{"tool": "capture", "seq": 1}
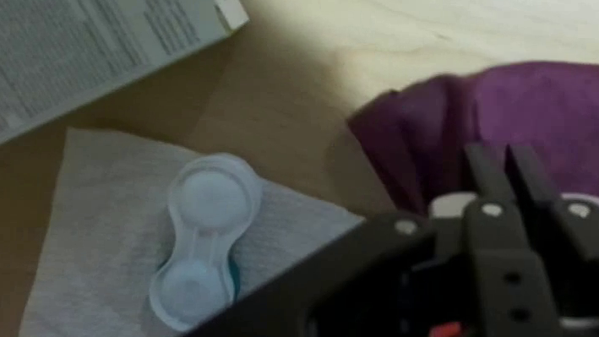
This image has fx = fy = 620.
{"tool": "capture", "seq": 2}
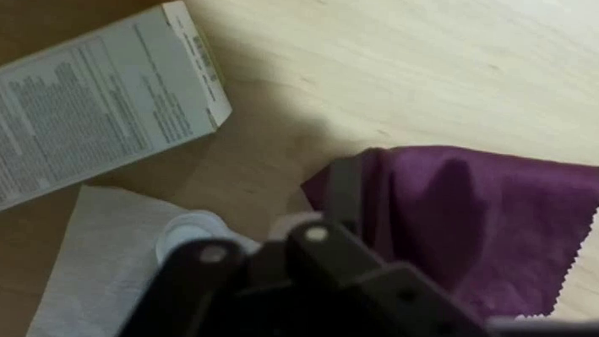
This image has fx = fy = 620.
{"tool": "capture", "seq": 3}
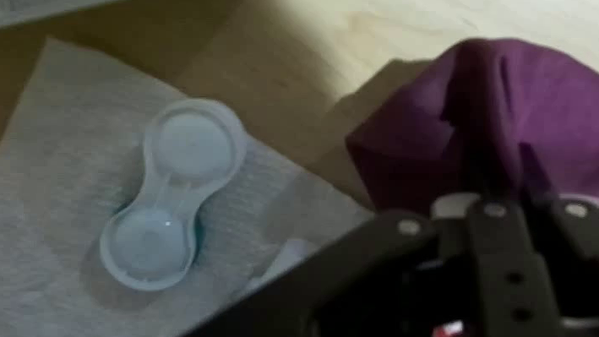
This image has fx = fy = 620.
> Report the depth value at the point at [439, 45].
I'd estimate 200 mm.
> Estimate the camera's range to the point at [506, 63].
It's roughly 144 mm from the lens.
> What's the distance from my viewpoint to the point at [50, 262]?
229 mm or so.
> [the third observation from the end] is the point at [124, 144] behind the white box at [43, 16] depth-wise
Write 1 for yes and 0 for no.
1
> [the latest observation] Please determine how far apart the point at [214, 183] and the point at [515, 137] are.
Best guess: 100 mm.
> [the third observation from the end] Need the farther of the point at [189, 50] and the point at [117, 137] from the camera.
The point at [117, 137], by depth.
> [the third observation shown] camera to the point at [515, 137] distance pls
Roughly 143 mm.
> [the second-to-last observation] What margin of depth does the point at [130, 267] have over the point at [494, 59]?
It's 42 mm deeper.
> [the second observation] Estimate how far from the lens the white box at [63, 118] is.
Roughly 249 mm from the viewpoint.
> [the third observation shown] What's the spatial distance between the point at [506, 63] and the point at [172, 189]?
Somewhere around 114 mm.
